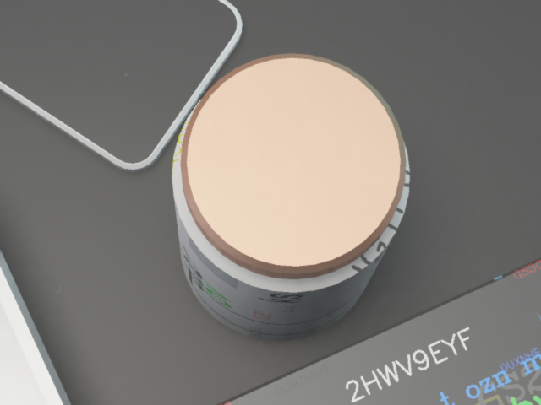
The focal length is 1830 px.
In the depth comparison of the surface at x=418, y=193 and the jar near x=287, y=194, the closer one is the jar near x=287, y=194.
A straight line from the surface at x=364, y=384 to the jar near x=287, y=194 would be five inches long.
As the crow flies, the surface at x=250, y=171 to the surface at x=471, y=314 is six inches.
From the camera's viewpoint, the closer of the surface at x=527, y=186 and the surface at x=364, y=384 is the surface at x=364, y=384.
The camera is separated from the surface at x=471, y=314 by seventeen inches.
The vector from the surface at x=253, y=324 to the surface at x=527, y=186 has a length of five inches.
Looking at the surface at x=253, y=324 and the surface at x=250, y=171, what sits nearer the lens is the surface at x=250, y=171.
